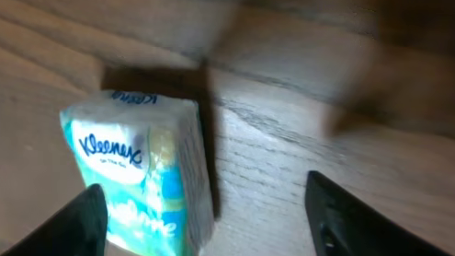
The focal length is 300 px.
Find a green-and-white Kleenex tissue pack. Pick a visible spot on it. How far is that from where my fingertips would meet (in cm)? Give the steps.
Where the fingertips would meet: pixel (196, 203), depth ~ 9.5 cm
Green-and-white Kleenex tissue pack: pixel (132, 131), depth ~ 10.2 cm
Forward = object depth - fingertip depth = 10.2 - 9.5 = 0.7 cm
Right of the fingertips ~ -2.2 cm
Down from the fingertips ~ -2.2 cm
Straight-line distance = sqrt(forward**2 + right**2 + down**2) = sqrt(0.7**2 + (-2.2)**2 + (-2.2)**2) = 3.2 cm
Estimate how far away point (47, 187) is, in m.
0.20
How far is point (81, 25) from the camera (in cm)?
12.5
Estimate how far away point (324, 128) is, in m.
0.10
